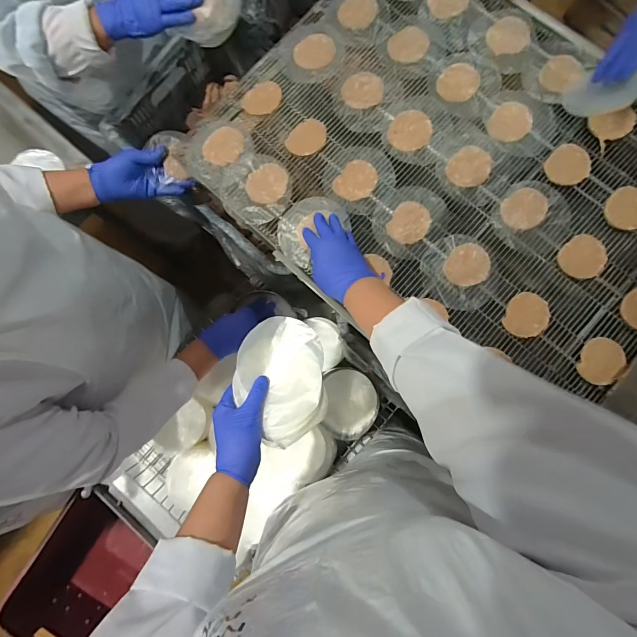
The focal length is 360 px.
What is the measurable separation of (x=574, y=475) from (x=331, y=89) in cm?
65.8

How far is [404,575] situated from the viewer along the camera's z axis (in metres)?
0.20

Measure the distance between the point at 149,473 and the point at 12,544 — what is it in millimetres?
1346

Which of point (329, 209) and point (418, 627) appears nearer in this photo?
point (418, 627)

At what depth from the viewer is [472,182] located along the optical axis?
0.59 metres

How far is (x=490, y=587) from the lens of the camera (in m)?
0.19

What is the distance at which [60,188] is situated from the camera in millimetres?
625

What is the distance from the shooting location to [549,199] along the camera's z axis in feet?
1.88

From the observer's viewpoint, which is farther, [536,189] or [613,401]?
[536,189]

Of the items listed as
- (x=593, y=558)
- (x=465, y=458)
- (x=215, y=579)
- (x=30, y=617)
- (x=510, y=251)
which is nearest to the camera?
(x=593, y=558)

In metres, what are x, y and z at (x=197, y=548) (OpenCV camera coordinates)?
(-0.124, 0.236, 0.368)

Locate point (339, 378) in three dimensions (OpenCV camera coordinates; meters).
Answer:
(0.044, 0.125, 0.751)

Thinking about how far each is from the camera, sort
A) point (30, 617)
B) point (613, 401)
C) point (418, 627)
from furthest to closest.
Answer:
point (30, 617) > point (613, 401) > point (418, 627)

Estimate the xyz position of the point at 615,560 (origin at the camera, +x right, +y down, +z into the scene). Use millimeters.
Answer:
(156, 127, 188)

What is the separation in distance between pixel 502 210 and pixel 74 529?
154.1cm

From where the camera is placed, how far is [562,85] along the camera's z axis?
1.953 feet

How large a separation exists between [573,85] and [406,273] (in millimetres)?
415

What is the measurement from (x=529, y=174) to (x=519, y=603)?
61.0 centimetres

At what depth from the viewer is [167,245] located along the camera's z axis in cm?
147.1

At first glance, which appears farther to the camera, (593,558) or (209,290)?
(209,290)

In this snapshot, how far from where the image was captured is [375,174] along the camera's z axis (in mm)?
599

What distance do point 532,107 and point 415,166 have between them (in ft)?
0.72

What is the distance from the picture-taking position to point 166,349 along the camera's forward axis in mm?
759
